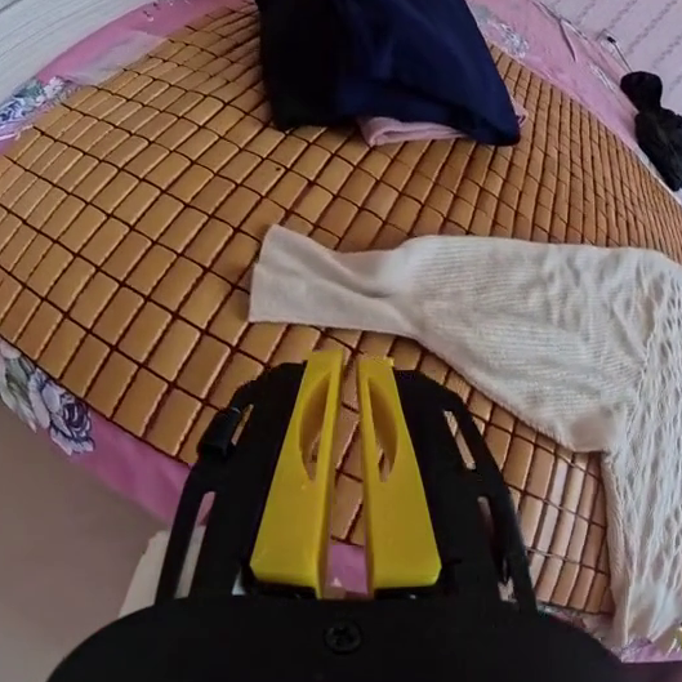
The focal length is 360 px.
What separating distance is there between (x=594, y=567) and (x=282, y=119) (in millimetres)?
517

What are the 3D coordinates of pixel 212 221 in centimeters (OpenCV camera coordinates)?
(-10.0, -9.3, 26.4)

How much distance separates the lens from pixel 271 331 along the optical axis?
0.817ft

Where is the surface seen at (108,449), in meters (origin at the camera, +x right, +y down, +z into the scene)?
(-0.157, 0.071, 0.210)

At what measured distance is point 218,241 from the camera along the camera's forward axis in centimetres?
25.9

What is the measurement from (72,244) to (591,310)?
0.49 metres

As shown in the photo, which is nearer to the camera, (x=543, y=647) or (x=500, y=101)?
(x=543, y=647)

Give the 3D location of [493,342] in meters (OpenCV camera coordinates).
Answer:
(0.127, 0.001, 0.287)

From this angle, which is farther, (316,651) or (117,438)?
(117,438)

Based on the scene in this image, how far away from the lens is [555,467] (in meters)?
0.27

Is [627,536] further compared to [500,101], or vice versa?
[500,101]

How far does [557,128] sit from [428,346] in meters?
0.52

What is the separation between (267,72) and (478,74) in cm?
22.4

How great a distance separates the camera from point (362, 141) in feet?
1.10

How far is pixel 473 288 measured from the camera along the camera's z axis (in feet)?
0.98

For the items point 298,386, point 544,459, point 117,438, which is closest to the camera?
point 298,386

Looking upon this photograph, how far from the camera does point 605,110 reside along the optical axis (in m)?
0.64

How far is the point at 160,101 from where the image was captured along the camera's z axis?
0.29 m

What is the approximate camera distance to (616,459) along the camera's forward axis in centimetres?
28.0

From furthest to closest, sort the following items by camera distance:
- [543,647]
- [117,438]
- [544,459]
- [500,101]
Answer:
[500,101] → [544,459] → [117,438] → [543,647]

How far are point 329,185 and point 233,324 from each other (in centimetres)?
15.3

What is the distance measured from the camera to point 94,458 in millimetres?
215

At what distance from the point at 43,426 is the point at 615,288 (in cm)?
59.1
